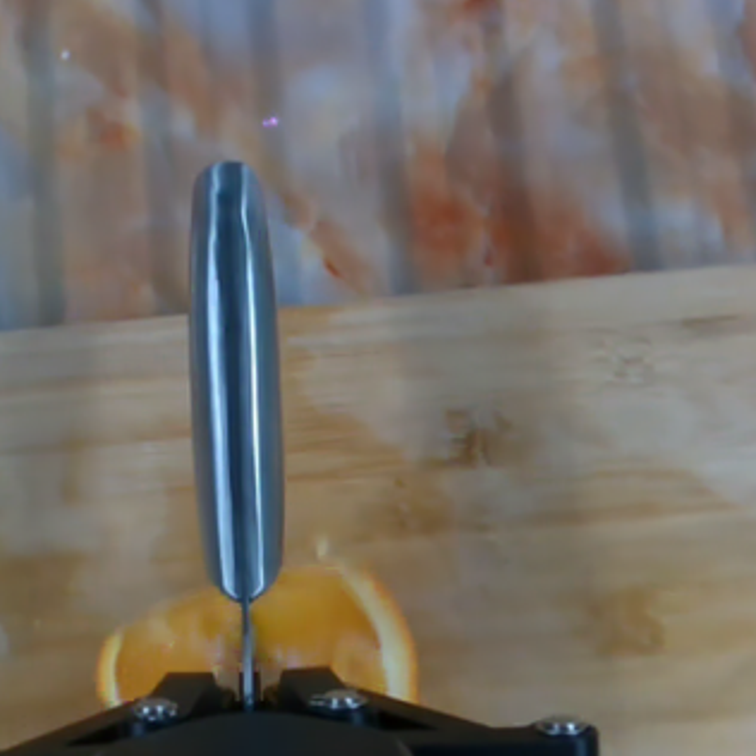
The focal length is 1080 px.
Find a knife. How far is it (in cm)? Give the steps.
Position in the image: (235, 386)
Edge pixels: (195, 437), (281, 433)
Apparent span = sqrt((281 - 195)^2 + (437 - 433)^2) = 86 px
Real span ≈ 1.3 cm
Depth = focal length * real span / apparent span = 1080 * 1.3 / 86 = 16.3 cm
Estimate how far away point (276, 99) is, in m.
0.37
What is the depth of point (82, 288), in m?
0.36
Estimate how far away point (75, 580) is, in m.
0.33
